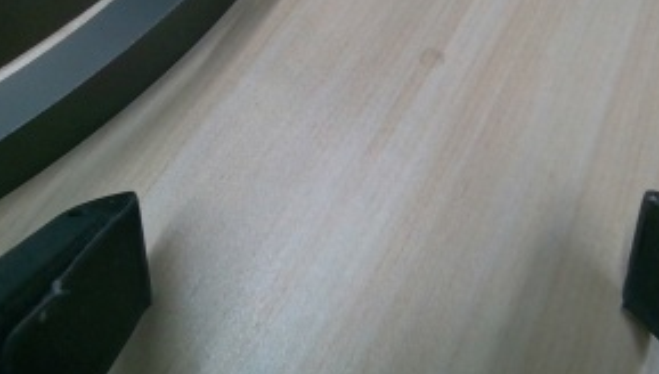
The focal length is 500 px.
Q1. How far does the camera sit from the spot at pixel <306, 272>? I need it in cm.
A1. It's roughly 10 cm from the lens.

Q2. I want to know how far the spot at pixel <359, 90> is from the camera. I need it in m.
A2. 0.12 m.

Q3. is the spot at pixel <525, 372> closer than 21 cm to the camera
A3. yes

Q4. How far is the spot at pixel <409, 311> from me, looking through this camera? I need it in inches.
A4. The depth is 4 in.

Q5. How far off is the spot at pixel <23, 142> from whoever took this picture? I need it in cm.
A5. I'd estimate 10 cm.

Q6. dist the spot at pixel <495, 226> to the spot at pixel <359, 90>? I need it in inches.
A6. approx 2 in

